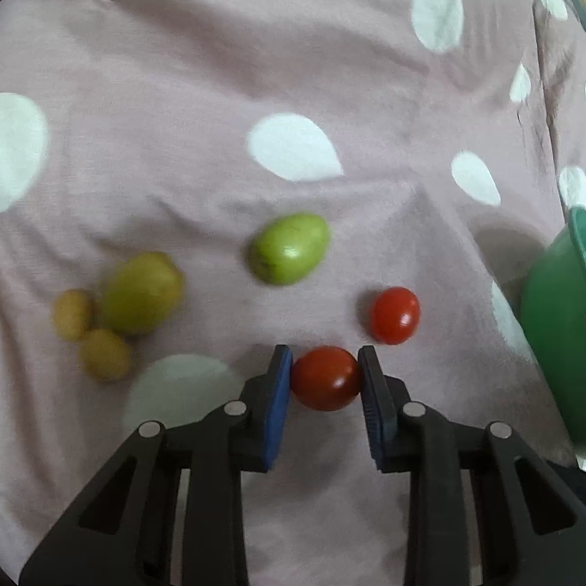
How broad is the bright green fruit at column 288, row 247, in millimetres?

32mm

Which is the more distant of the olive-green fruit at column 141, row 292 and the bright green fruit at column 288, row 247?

the bright green fruit

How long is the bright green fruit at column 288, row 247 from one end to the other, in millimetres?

46mm

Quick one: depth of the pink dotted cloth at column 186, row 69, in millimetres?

125mm

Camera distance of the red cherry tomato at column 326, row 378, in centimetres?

10.6cm

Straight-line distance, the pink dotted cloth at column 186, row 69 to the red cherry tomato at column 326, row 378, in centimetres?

18.9cm

